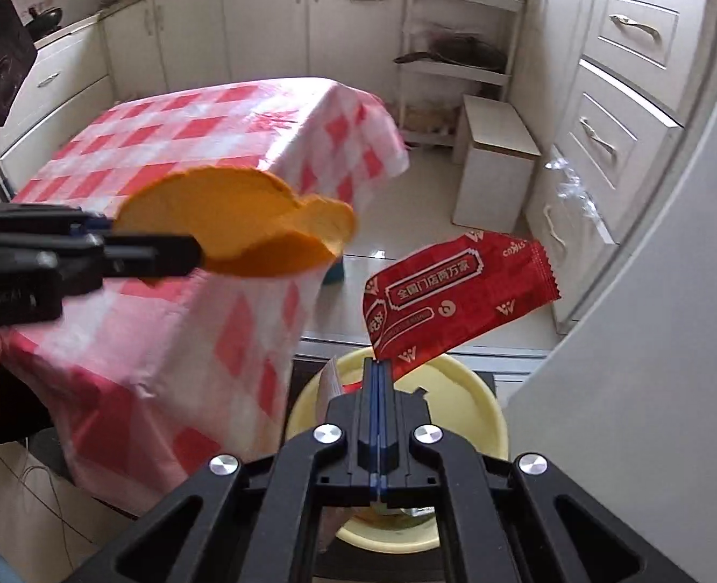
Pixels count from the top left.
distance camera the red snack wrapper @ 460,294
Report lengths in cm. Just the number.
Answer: 12.7
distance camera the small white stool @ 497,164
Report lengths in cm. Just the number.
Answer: 72.6
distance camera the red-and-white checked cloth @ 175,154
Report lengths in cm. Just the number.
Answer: 31.4
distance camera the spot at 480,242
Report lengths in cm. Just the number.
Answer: 12.5
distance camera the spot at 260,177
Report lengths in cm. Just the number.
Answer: 13.5
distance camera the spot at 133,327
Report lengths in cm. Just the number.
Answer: 16.7
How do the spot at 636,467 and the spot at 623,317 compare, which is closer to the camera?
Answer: spot at 636,467
